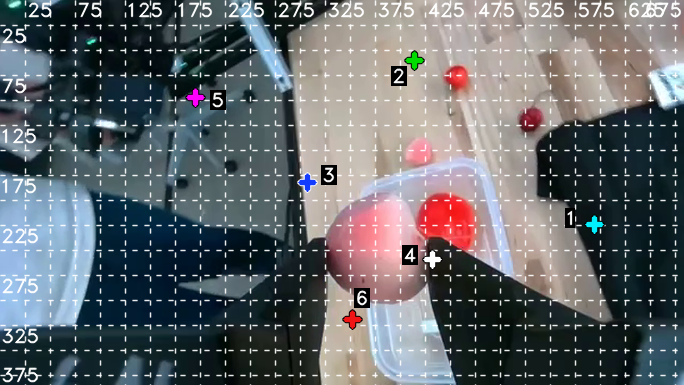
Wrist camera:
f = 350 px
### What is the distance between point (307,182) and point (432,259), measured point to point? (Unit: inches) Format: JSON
{"value_in": 15.3}

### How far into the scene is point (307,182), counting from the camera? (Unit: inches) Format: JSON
{"value_in": 18.7}

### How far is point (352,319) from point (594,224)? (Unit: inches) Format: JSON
{"value_in": 10.1}

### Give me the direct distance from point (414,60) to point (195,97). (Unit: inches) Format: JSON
{"value_in": 76.8}

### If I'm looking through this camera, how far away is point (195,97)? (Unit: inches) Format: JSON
{"value_in": 81.4}

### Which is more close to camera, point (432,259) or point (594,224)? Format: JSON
{"value": "point (432,259)"}

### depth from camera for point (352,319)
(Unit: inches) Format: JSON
{"value_in": 15.5}

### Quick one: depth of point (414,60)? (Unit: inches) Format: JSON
{"value_in": 17.4}

